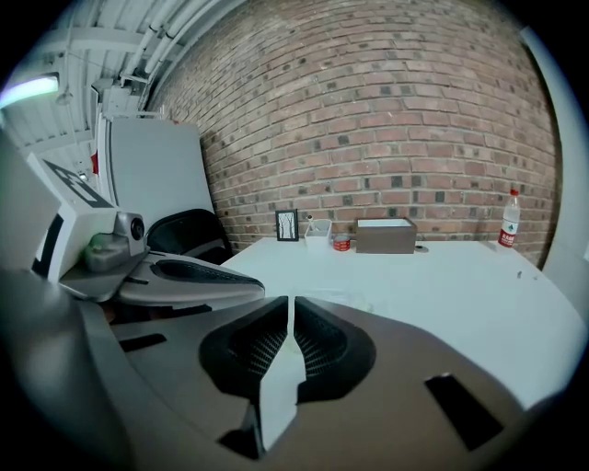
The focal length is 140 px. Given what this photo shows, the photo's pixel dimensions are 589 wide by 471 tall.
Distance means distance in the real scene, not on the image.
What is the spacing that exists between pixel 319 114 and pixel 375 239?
20.13 inches

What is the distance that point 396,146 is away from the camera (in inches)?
14.97

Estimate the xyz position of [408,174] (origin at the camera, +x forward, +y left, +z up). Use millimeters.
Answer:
(395, -414, 207)

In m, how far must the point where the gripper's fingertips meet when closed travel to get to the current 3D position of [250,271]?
0.391

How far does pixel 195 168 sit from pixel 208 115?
0.376 m

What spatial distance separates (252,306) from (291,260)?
41.0 centimetres

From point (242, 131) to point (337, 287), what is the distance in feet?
2.617

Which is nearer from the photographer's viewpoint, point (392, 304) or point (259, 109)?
point (392, 304)

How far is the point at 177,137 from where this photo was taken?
521mm

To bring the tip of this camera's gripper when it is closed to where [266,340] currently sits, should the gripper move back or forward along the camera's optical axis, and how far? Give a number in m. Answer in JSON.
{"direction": "back", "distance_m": 0.033}

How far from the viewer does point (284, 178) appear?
60.2cm

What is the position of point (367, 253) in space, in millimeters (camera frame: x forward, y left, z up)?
(438, -255, -74)

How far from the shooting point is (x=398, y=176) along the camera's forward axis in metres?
0.414

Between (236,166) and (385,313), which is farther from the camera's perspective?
(236,166)

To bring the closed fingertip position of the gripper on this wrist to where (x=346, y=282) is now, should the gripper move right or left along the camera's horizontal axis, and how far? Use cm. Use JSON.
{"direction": "right", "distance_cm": 14.6}

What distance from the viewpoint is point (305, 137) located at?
0.502 metres

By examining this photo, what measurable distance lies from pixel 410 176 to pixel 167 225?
3.307ft

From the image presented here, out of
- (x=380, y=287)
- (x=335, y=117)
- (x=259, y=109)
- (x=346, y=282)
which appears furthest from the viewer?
(x=259, y=109)

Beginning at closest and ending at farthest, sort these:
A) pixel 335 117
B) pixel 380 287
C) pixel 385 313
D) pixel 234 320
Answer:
pixel 234 320 → pixel 385 313 → pixel 380 287 → pixel 335 117

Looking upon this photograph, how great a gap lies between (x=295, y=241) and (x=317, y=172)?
319mm

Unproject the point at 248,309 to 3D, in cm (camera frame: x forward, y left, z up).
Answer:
(7.9, 2.8, -4.9)

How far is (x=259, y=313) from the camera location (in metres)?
0.075

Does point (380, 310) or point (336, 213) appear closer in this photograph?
point (380, 310)

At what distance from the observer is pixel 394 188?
0.435 m

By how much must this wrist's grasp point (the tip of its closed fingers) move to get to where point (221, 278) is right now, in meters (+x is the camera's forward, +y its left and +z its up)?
(0.000, 0.054, 0.014)

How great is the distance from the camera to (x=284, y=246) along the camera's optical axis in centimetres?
61.9

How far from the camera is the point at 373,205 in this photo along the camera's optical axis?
491 millimetres
